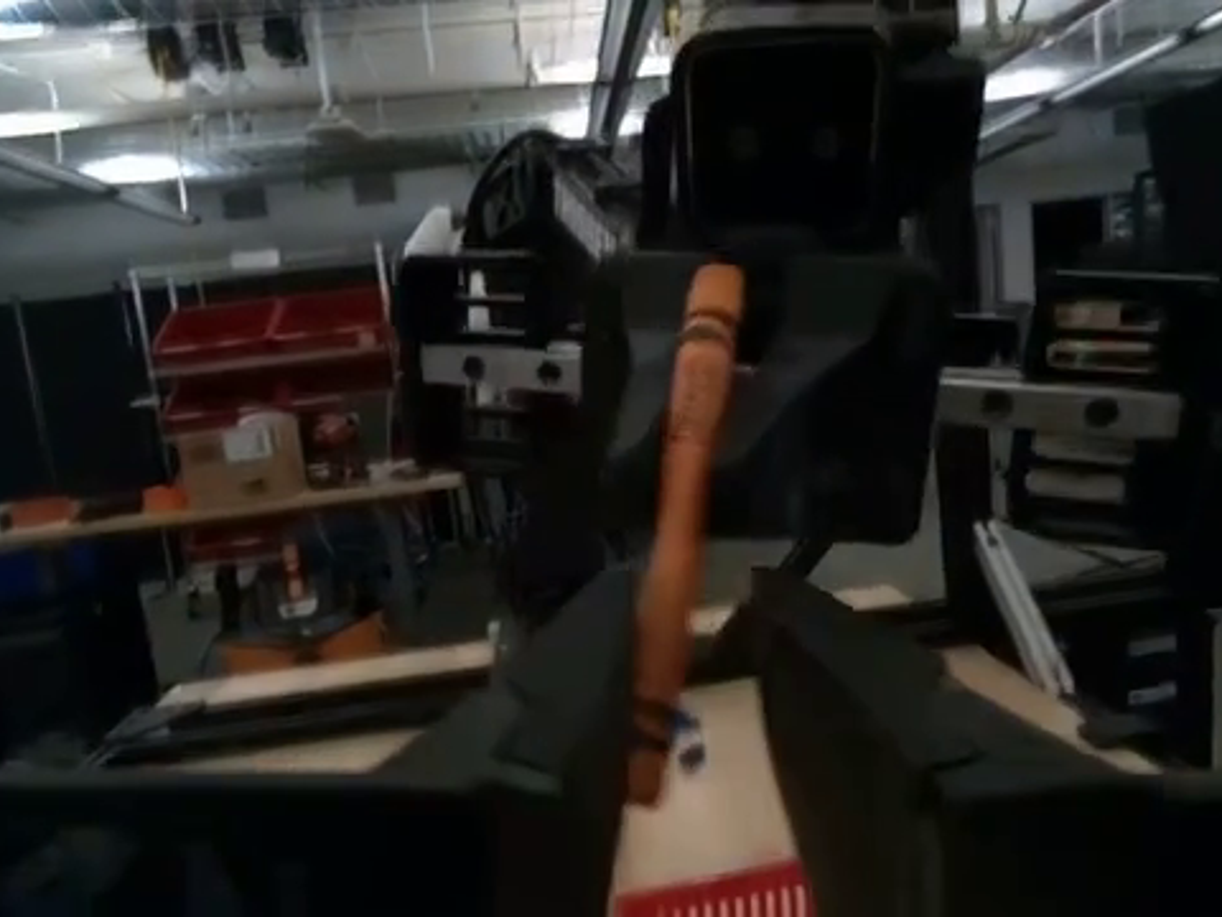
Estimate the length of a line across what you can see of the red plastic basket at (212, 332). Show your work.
True span ≈ 50.0 cm
Edge pixels: (156, 340), (272, 325)
Span in pixels = √((272 - 156)² + (340 - 325)²) = 117 px
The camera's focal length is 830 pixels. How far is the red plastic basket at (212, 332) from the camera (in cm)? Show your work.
Distance = focal length × true span / span in pixels = 830 × 50.0 / 117 = 354.7 cm
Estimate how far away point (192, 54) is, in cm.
395.7
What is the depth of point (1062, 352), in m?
0.182
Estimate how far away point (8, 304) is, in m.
3.887
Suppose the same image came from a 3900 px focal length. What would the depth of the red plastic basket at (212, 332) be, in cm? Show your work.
Distance = focal length × true span / span in pixels = 3900 × 50.0 / 117 = 1666.7 cm
